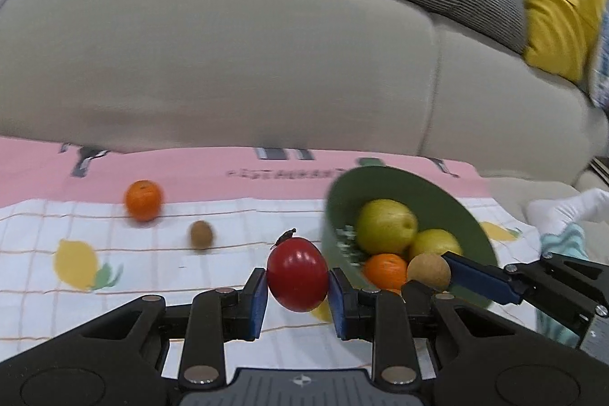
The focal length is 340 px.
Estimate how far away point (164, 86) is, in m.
0.418
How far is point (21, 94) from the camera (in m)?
0.347
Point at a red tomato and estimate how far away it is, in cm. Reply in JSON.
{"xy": [298, 274], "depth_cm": 13.6}
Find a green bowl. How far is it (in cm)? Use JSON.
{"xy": [366, 183], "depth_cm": 36.6}
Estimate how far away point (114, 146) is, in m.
0.428
